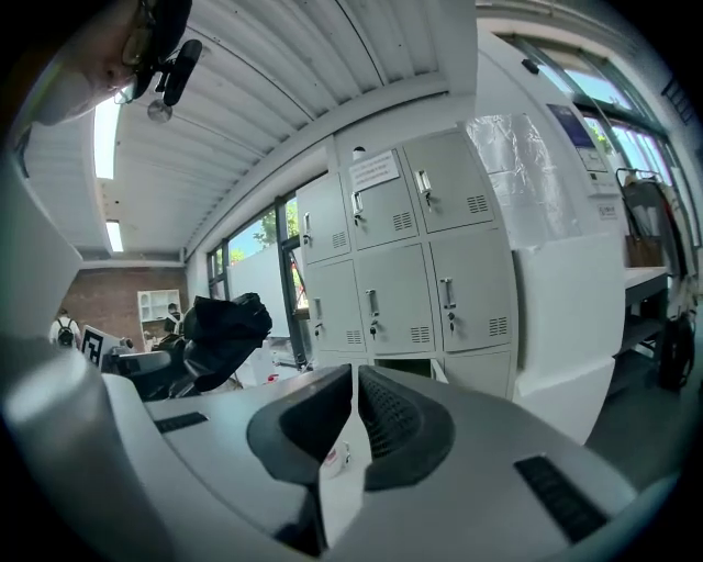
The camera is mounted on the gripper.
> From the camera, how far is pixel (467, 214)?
533 mm or so.
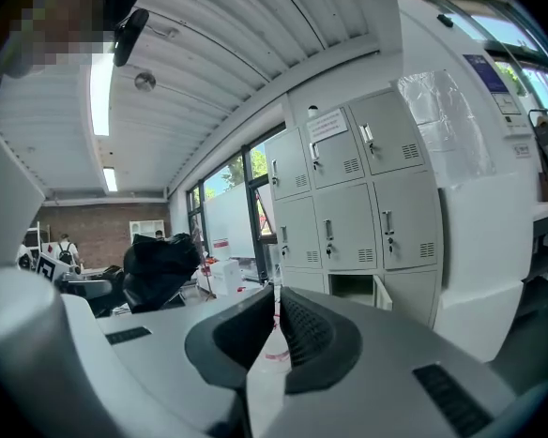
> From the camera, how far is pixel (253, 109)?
1585 mm or so.
